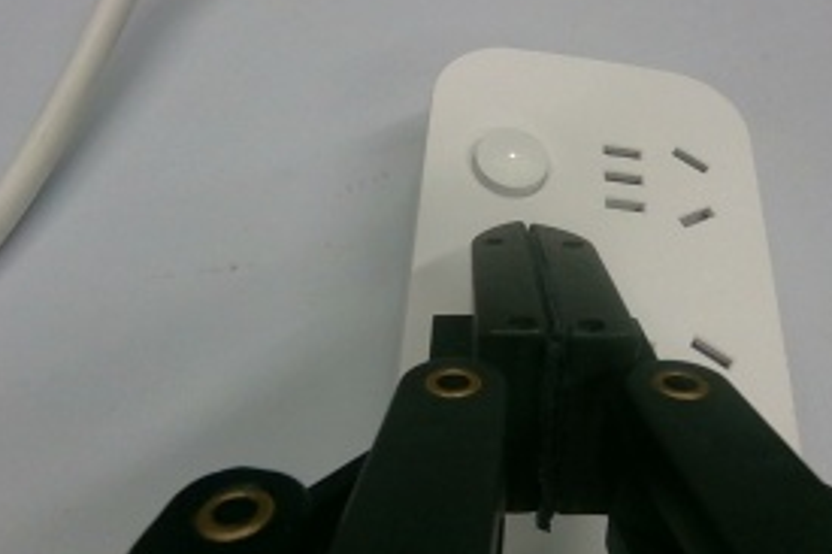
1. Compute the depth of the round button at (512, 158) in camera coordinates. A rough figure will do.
About 5 in from the camera.
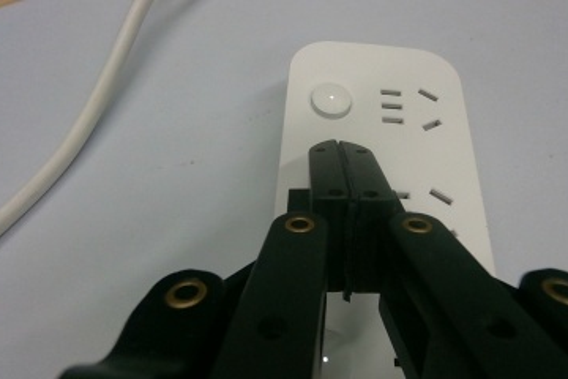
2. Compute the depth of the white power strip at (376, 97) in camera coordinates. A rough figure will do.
About 5 in from the camera.
